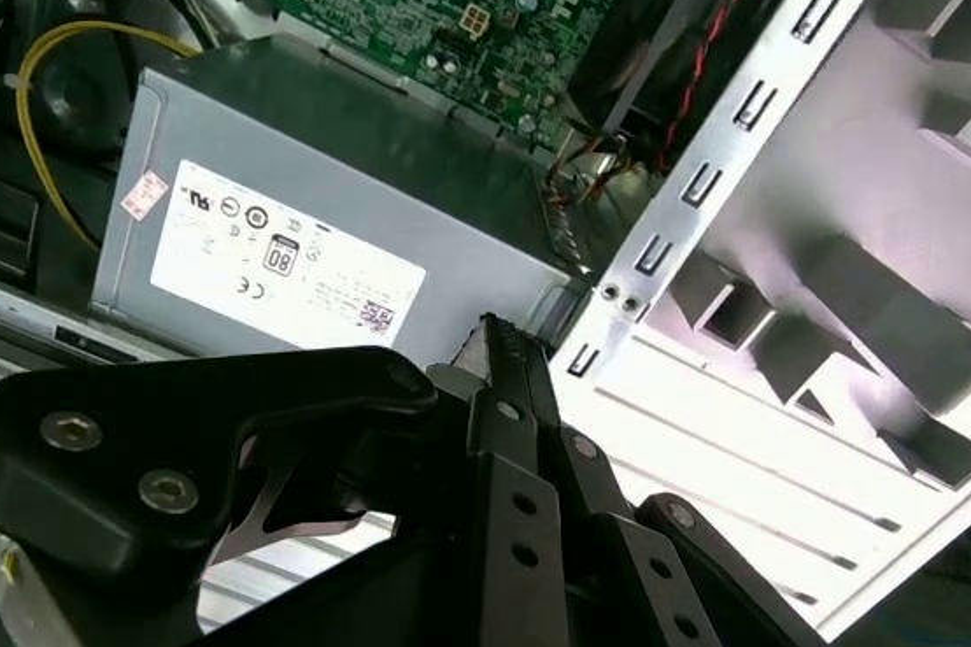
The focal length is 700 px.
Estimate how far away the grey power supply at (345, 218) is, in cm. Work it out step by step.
True size ≈ 13.9 cm
Opposite edges: (121, 168), (577, 270)
Apparent size = √((577 − 121)² + (270 − 168)²) = 467 px
Depth = focal length × true size ÷ apparent size = 700 × 13.9 ÷ 467 = 20.8 cm
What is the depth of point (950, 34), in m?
0.28
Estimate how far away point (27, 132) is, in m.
0.26
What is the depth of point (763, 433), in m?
0.43
